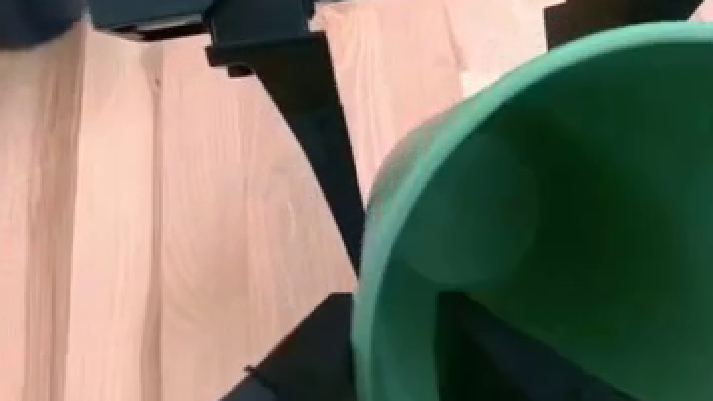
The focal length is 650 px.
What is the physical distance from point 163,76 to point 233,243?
0.387 ft

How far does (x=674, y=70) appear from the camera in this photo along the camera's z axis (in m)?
0.101

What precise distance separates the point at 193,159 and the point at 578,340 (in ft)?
0.876

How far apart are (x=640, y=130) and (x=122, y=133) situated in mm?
311

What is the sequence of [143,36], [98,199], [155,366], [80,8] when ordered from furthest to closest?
[80,8]
[98,199]
[155,366]
[143,36]

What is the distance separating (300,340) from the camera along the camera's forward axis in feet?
0.272

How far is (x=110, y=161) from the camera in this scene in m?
0.362

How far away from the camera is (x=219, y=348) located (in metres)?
0.328

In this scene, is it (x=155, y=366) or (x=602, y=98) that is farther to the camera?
(x=155, y=366)

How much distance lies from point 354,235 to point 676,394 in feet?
0.279

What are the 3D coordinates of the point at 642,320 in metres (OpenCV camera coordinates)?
(0.063, 0.027, 0.144)

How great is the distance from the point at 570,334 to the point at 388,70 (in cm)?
28.2

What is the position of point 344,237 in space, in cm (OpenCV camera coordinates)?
(-0.4, 1.0, 17.8)

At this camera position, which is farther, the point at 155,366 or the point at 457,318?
the point at 155,366

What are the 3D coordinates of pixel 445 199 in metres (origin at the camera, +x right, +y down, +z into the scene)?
(0.023, 0.000, 0.167)

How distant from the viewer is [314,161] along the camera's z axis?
170 millimetres

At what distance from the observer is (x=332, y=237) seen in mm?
361

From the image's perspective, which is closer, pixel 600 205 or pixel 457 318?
pixel 457 318

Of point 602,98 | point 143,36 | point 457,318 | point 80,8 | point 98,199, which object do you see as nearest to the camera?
point 457,318

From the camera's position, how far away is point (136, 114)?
0.376 m

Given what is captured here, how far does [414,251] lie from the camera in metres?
0.167

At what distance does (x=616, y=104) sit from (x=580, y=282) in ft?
0.181

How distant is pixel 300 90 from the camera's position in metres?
0.160
